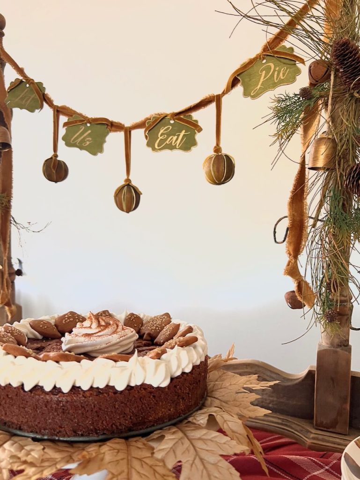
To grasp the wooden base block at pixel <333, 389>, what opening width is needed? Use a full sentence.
To grasp the wooden base block at pixel <333, 389>, the gripper must open about 4.3 centimeters.
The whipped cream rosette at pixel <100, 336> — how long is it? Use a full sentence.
The estimated length of the whipped cream rosette at pixel <100, 336> is 8.8 centimeters.
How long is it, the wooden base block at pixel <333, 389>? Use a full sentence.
The estimate for the length of the wooden base block at pixel <333, 389> is 10.5 centimeters.
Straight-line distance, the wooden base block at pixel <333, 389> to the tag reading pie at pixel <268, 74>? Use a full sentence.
The distance separating the wooden base block at pixel <333, 389> and the tag reading pie at pixel <268, 74> is roughly 39.7 centimeters.
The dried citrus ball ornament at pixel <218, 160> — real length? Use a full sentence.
Lengthwise, the dried citrus ball ornament at pixel <218, 160> comes in at around 10.9 centimeters.
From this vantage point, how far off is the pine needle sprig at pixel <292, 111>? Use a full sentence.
In camera coordinates, the pine needle sprig at pixel <292, 111> has a depth of 77.2 centimeters.
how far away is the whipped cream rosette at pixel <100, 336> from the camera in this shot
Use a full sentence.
From the viewpoint of this photo, the whipped cream rosette at pixel <100, 336> is 74.3 centimeters away.
